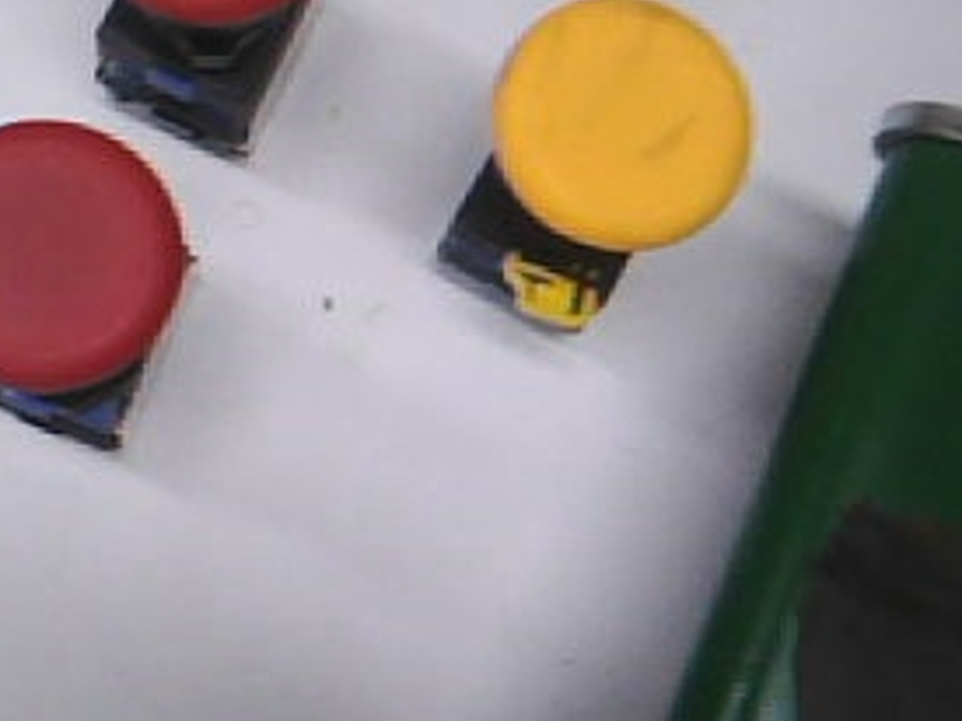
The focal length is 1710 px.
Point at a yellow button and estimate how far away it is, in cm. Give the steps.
Location: (617, 113)
Edge pixels: (494, 124), (753, 124)
Size in the image = 753 − 494 = 259 px
True size ≈ 3.8 cm
Depth = focal length × true size / size in the image = 1710 × 3.8 / 259 = 25.1 cm
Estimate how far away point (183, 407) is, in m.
0.30
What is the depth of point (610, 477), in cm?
30.9
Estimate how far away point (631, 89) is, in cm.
24.8
